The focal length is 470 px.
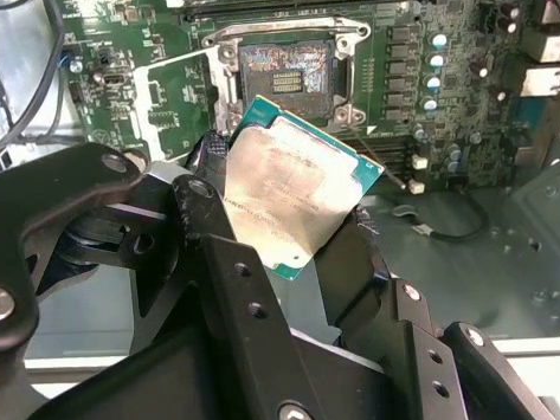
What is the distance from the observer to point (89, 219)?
3.89 inches

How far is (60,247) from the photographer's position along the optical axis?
98mm

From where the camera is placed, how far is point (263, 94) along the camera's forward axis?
1.008 ft

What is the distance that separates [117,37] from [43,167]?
8.94 inches

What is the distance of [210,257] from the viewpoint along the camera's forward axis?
0.085 m

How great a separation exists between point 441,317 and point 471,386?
16.3cm

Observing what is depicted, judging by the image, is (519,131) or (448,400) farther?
(519,131)

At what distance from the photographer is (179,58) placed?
293 millimetres

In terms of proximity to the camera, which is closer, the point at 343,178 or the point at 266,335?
the point at 266,335

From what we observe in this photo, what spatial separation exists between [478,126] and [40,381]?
314mm

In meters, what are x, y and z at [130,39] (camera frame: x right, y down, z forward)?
(-0.092, -0.106, 0.287)

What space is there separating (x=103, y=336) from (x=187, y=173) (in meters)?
0.162

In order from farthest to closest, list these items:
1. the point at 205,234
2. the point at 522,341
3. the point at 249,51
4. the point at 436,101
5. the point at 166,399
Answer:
1. the point at 436,101
2. the point at 249,51
3. the point at 522,341
4. the point at 205,234
5. the point at 166,399

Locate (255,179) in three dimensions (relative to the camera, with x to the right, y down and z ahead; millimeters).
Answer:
(-7, -9, 136)

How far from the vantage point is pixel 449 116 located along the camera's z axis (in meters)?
0.324

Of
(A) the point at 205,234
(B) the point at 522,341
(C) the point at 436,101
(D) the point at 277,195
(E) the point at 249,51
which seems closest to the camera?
(A) the point at 205,234

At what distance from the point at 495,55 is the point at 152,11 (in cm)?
21.2

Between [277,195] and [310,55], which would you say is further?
[310,55]

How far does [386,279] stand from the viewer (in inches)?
4.80

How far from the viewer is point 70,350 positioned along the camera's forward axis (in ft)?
0.772

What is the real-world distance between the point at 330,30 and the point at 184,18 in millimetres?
87

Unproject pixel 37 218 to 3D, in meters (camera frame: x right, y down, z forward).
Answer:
(-0.041, 0.001, 0.076)

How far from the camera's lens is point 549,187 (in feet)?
0.922
